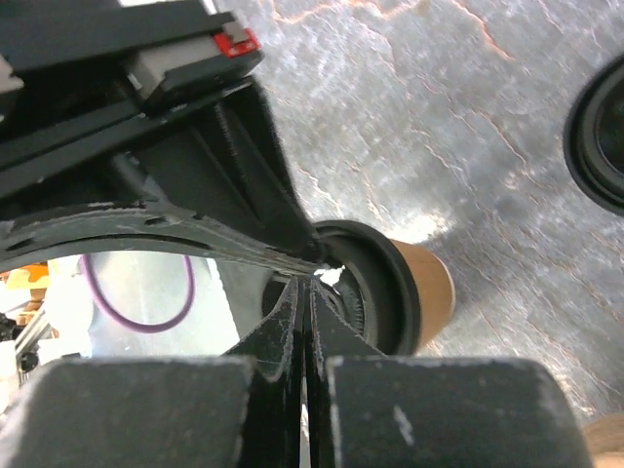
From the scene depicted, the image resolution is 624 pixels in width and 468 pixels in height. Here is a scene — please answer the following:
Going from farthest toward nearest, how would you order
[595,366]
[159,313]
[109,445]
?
[159,313] > [595,366] > [109,445]

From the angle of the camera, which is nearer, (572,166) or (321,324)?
(321,324)

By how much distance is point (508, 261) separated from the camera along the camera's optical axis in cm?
22.0

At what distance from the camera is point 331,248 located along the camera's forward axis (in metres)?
0.17

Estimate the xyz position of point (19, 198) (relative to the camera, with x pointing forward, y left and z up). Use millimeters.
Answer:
(82, 63, 8)

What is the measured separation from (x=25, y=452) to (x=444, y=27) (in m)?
0.29

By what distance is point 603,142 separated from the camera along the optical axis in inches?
7.04

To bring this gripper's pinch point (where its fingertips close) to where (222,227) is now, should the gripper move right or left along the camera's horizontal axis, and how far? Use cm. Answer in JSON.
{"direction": "left", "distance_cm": 2.7}

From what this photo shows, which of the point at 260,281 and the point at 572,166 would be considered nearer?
the point at 572,166

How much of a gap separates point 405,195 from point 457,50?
98mm

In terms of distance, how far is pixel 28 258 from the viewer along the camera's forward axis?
10.3 cm

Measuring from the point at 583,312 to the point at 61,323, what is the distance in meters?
0.68

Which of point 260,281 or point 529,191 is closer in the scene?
point 529,191

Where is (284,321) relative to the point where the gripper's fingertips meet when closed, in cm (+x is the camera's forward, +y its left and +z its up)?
(-4.9, 0.5, -0.2)

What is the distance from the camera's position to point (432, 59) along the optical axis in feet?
0.83

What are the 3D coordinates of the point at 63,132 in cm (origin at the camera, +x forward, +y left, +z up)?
(8.7, 5.7, 2.4)

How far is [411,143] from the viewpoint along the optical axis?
0.26 meters

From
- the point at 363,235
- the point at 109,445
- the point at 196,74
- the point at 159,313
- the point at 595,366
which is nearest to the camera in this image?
the point at 109,445

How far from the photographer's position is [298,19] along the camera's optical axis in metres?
0.33

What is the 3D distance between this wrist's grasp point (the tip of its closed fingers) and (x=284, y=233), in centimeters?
2.3

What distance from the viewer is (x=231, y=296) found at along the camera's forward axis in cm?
37.3

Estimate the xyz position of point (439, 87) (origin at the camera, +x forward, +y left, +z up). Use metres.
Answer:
(0.249, -0.085, 0.097)

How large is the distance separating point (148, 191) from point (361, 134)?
0.21m

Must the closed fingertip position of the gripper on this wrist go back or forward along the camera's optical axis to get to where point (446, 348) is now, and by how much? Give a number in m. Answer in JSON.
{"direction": "forward", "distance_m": 0.094}

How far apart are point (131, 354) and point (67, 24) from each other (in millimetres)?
510

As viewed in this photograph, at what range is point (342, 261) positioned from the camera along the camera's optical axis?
0.16 m

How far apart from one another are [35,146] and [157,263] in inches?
16.08
